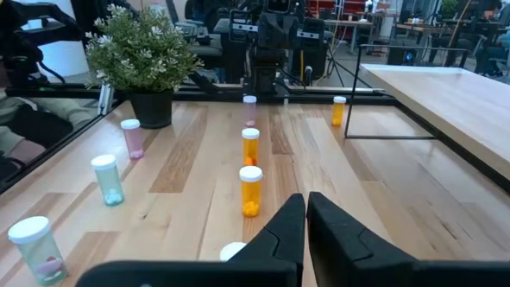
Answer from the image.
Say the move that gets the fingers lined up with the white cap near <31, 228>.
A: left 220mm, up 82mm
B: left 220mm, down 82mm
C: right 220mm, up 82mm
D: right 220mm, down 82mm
B
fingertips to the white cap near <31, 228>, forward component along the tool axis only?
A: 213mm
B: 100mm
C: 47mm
B
